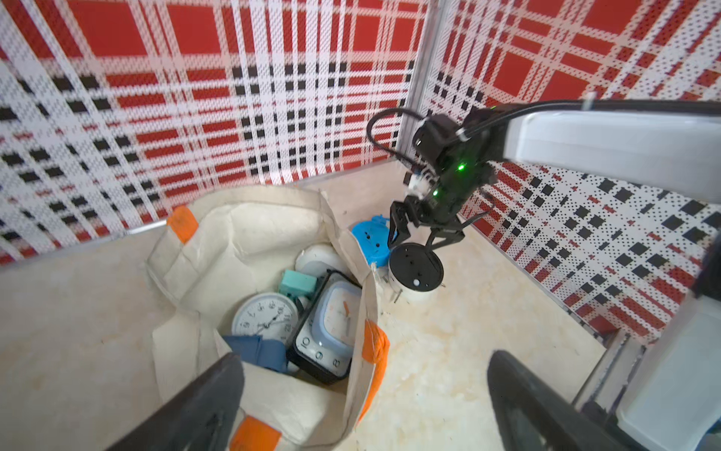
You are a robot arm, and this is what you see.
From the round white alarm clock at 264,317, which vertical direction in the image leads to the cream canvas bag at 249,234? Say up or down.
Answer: up
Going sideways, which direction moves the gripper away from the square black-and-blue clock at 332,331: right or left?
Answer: right
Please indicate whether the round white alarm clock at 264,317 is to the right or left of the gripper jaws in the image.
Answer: left
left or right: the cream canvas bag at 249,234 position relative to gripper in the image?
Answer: left
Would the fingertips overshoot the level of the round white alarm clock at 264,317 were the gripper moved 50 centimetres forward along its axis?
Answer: yes
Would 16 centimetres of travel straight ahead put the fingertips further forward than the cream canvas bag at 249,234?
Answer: no
